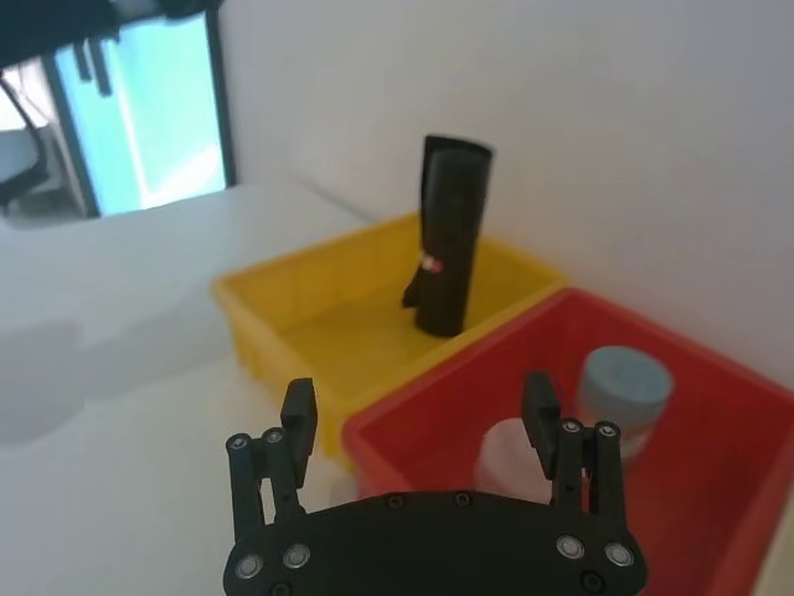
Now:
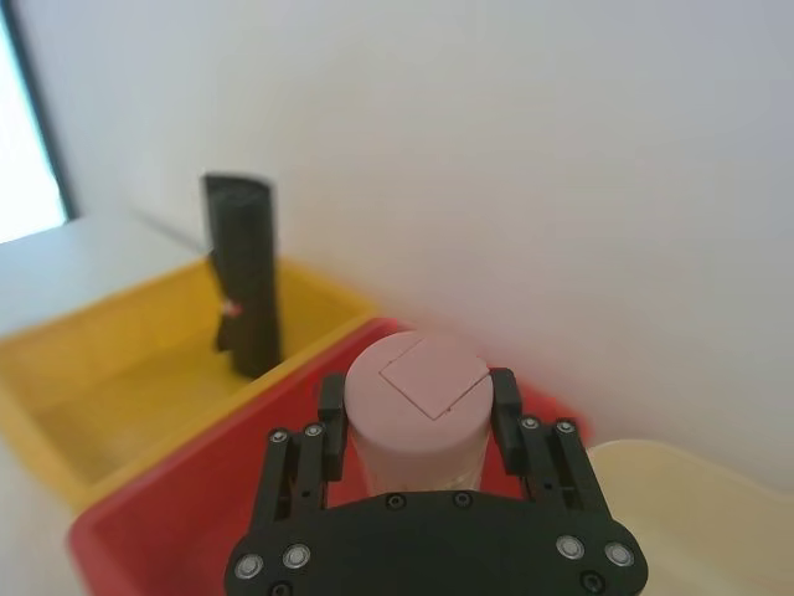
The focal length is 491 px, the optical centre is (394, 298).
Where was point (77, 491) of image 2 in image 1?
[338, 400]
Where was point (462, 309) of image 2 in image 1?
[653, 287]
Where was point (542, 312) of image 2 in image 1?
[754, 294]
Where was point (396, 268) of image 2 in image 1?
[583, 243]
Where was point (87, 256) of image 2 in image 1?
[266, 215]
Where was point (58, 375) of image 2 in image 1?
[272, 311]
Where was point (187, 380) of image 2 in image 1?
[374, 330]
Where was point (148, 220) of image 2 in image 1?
[312, 188]
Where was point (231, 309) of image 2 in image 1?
[431, 266]
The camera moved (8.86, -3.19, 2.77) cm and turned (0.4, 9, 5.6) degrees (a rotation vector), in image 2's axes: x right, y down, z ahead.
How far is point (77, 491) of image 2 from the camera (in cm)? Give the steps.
In image 1: (338, 400)
Lens distortion: small
Corrected for the turn = (338, 400) rotated by (-0.4, -9, -5.6) degrees = (269, 416)
Shift in x = 269 - 77 = 192 px
Pixels from centre = 269 - 394 = -125 px
Depth = (focal length × move right - pixels from centre × move ahead) / shift = (491 × 8.86 - (-125) × 2.77) / 192 = (4350.26 - (-346.25)) / 192 = 4696.51 / 192 = 24.5 cm
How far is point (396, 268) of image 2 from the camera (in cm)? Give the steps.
In image 1: (583, 243)
Lens distortion: small
Corrected for the turn = (583, 243) rotated by (-0.4, -9, -5.6) degrees = (493, 235)
Shift in x = 493 - 396 = 97 px
Pixels from centre = 493 - 394 = 99 px
Depth = (focal length × move right - pixels from centre × move ahead) / shift = (491 × 8.86 - 99 × 2.77) / 97 = (4350.26 - 274.23) / 97 = 4076.03 / 97 = 42.0 cm
